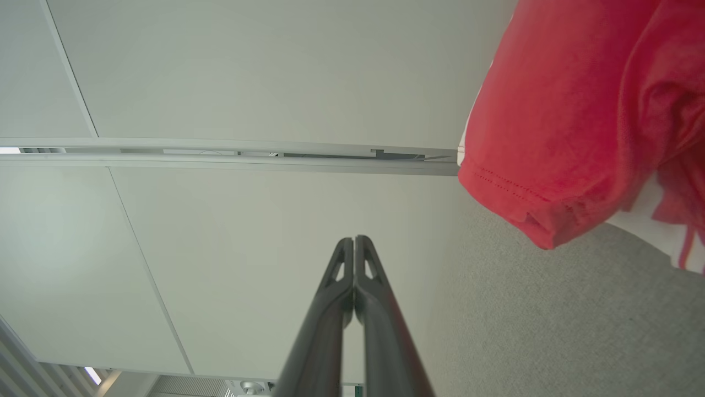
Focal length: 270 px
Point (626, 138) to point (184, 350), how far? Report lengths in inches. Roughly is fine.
53
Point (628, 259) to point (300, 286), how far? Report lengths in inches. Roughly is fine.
35
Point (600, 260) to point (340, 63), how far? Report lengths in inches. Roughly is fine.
25
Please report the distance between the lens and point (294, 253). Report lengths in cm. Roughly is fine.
87
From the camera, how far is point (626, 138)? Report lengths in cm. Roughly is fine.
10
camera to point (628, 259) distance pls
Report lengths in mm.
148
